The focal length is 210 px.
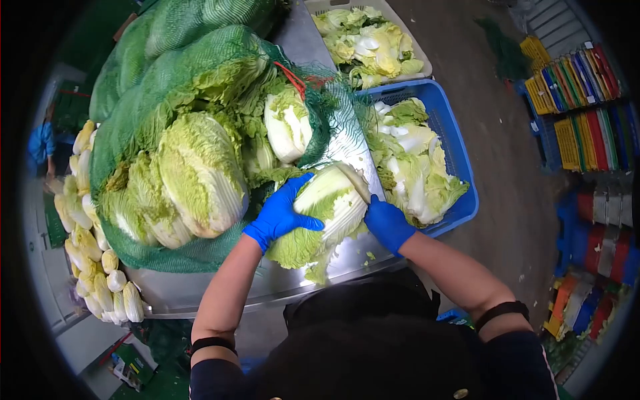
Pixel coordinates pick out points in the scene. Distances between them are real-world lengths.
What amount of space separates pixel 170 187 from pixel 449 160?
39.10 inches

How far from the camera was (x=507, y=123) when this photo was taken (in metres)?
1.529

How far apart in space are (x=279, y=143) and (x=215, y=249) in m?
0.274

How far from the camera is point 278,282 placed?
491 millimetres

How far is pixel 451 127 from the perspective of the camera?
2.410 ft

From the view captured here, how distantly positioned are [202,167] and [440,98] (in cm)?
87.8

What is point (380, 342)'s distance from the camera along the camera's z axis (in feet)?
0.725

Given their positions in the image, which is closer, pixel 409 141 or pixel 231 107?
pixel 231 107

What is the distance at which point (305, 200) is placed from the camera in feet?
1.188

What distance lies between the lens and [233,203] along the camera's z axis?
31.1 centimetres

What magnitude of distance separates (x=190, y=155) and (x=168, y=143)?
2.14 inches

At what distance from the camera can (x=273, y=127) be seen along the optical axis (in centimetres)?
37.8

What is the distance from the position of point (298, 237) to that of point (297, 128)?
206 millimetres

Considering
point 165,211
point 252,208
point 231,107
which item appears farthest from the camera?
point 252,208

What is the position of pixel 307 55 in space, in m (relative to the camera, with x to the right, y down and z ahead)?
(-0.080, -0.398, 0.451)

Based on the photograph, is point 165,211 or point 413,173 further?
point 413,173

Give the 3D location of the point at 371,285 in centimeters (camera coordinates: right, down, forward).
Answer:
(7.0, 16.8, 39.0)

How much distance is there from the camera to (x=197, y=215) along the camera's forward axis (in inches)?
11.09

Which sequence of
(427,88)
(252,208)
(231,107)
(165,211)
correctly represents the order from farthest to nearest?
(427,88), (252,208), (231,107), (165,211)

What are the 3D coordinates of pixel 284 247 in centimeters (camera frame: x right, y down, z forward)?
(-9.8, 8.5, 37.0)

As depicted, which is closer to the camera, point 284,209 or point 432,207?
point 284,209

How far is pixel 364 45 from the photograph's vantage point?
64.7 centimetres

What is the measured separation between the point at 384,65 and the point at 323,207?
0.656 meters
